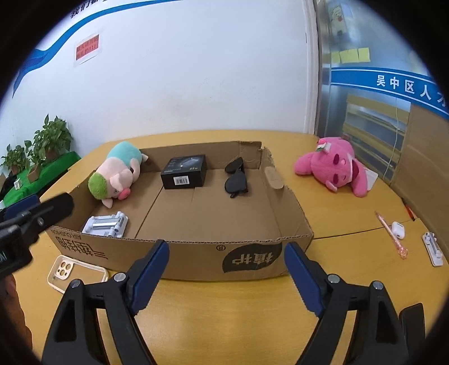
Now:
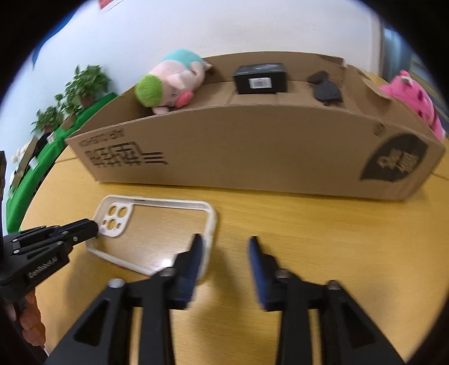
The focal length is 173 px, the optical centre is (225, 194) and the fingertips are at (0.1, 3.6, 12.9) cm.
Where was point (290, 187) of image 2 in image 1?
[181, 277]
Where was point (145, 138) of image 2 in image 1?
[94, 244]
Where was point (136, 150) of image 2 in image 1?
[89, 248]
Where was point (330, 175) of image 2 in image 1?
[200, 271]
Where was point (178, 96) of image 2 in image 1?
[119, 192]
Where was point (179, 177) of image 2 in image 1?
[113, 265]
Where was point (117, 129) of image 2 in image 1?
[77, 235]
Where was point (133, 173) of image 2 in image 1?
[88, 258]
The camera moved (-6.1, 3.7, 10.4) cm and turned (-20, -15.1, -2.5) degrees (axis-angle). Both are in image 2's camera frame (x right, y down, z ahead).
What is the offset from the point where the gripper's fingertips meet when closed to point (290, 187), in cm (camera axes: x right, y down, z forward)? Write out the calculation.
Same point in image 1: (181, 277)
Lens distortion: too large to triangulate
Estimated depth ≈ 14.2 cm
Right of the camera ≈ 5.6 cm
Down from the camera ≈ -0.6 cm
Offset = (right, down, depth) - fingertips = (5.6, -0.6, 14.2) - (0.1, 3.6, 12.9) = (5.5, -4.2, 1.3) cm
Between the fingers? no
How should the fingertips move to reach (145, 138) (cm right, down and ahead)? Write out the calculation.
Same point in image 1: (94, 244)
Lens distortion: too large to triangulate
Estimated depth ≈ 12.9 cm
Right of the camera ≈ -6.7 cm
Down from the camera ≈ -4.7 cm
Offset = (right, down, depth) - fingertips = (-6.7, -4.7, 12.9) - (0.1, 3.6, 12.9) = (-6.8, -8.3, 0.0) cm
Between the fingers? no
